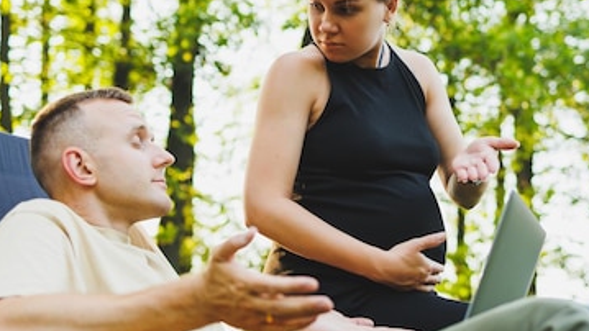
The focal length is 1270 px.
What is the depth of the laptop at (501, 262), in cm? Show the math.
Endpoints: (515, 190), (469, 318)
Actual size ≈ 26.3 cm
Apparent size = √((515 - 469)² + (318 - 190)²) = 136 px
Depth = focal length · actual size / apparent size = 1270 · 26.3 / 136 = 245.6 cm
